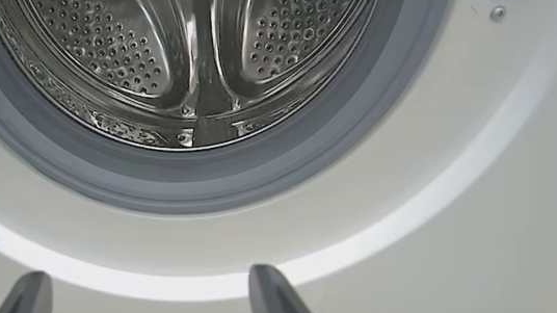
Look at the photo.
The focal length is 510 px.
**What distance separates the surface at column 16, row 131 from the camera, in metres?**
0.366 metres

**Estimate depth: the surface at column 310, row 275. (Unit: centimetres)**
44.3 centimetres

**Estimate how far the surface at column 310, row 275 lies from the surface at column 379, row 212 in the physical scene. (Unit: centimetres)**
7.4 centimetres

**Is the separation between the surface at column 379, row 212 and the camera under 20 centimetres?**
no

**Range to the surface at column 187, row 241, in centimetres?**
43.3 centimetres

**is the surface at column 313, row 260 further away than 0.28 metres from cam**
yes

